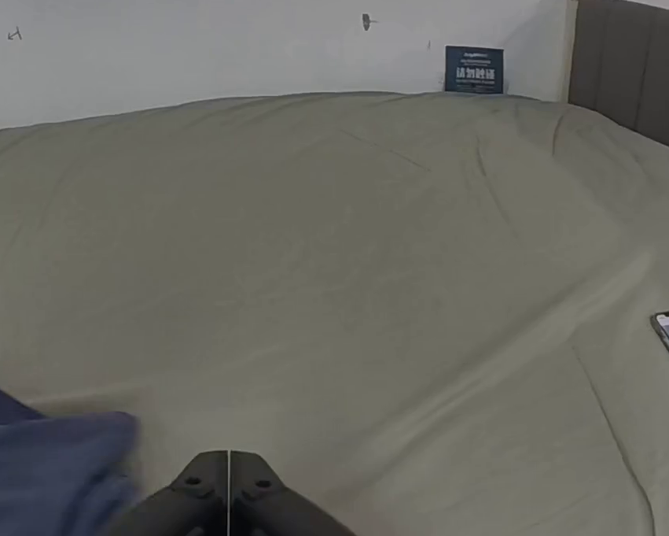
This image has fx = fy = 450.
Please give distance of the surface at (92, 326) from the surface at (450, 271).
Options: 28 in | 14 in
14 in

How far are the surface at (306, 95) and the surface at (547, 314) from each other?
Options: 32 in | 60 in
32 in

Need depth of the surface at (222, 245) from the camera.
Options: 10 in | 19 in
19 in

